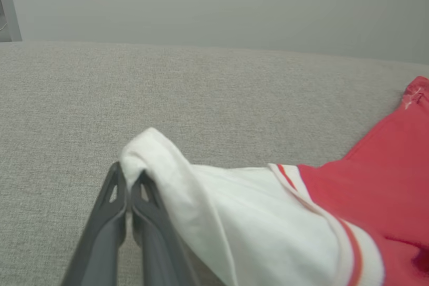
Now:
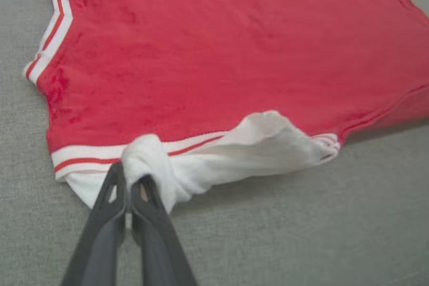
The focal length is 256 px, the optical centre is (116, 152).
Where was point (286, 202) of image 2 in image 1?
out of view
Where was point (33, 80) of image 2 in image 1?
hidden
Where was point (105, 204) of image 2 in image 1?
on the gripper
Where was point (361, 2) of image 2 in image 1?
out of view
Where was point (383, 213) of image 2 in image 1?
out of view
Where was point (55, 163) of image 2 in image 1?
out of view
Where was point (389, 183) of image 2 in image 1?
out of view
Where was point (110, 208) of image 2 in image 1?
on the gripper
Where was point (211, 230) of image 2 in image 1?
out of view
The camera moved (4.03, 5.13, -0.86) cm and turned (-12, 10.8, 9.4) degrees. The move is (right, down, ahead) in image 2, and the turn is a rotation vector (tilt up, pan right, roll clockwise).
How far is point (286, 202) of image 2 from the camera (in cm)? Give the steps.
In image 1: out of view, so can't triangulate
Depth ≈ 16.0 cm
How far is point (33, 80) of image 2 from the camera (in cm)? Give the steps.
In image 1: hidden, so can't triangulate
Depth ≈ 18.5 cm
